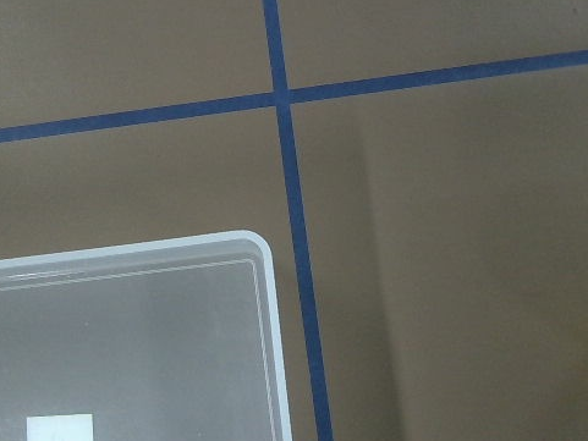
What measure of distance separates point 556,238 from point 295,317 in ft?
0.589

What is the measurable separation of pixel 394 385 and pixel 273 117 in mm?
195

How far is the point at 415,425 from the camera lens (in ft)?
1.234

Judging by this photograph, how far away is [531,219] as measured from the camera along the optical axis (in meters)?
0.383

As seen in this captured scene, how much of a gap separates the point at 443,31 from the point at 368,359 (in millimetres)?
227

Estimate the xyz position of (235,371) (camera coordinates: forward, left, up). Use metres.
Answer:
(0.376, 0.039, -0.100)

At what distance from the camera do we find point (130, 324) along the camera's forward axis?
377 millimetres

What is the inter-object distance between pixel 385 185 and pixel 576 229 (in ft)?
0.418

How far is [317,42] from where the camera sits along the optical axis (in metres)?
0.389

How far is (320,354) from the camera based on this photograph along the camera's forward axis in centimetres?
37.8

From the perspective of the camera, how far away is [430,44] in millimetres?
389

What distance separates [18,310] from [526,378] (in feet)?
1.110

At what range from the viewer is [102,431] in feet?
1.225

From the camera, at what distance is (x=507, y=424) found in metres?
0.376

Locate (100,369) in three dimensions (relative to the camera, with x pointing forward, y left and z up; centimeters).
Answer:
(37.6, 12.9, -9.9)

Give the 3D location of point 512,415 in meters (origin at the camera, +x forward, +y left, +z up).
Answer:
(0.377, -0.141, -0.126)

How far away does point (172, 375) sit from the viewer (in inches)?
14.78

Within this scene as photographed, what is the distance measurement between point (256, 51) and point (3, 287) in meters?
0.236
